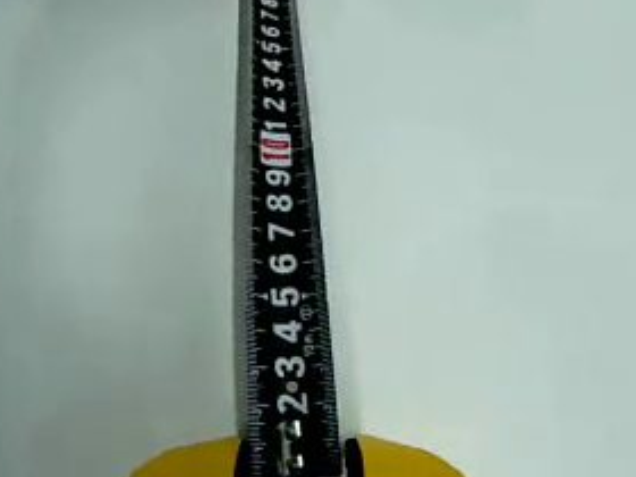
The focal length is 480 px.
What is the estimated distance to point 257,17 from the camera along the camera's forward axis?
192 millimetres

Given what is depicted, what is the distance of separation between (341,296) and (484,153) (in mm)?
81

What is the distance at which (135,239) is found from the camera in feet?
0.529

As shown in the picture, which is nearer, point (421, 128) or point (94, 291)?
point (94, 291)

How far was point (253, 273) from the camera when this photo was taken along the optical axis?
0.144 m

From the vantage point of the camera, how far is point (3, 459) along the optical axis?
0.424 feet

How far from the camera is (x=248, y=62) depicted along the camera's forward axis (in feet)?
0.603

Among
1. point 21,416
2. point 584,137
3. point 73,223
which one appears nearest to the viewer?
point 21,416

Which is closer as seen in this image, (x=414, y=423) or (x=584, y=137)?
(x=414, y=423)

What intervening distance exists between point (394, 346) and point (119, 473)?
9.8cm

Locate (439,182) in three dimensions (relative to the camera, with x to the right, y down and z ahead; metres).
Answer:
(0.045, -0.020, 0.173)

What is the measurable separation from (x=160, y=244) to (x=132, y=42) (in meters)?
0.103

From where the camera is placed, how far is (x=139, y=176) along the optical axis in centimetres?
17.0

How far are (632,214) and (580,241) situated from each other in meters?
0.033

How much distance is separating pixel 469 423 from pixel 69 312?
139mm

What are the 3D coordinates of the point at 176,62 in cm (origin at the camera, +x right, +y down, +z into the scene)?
(-6.1, -7.6, 19.1)

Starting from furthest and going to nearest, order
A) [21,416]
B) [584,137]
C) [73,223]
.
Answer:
1. [584,137]
2. [73,223]
3. [21,416]

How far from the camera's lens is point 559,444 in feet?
0.456

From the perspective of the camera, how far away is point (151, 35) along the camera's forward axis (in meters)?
0.197

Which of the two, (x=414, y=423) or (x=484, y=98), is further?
(x=484, y=98)

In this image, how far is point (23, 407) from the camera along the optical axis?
137mm

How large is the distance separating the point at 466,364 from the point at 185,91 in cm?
14.9

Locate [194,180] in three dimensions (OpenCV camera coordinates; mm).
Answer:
(-45, -21, 170)
